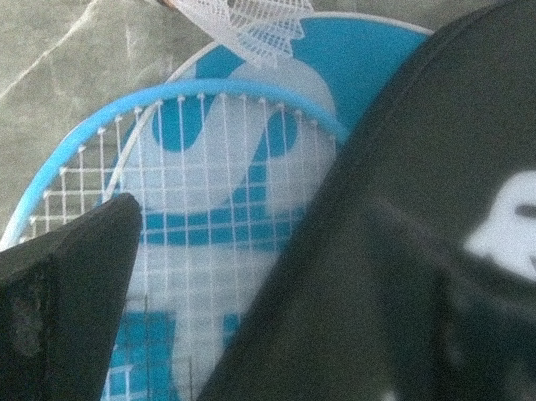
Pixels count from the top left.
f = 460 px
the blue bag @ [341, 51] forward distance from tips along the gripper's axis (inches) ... 4
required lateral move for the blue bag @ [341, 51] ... right
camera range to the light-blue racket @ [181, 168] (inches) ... 8
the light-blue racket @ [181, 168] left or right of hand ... left
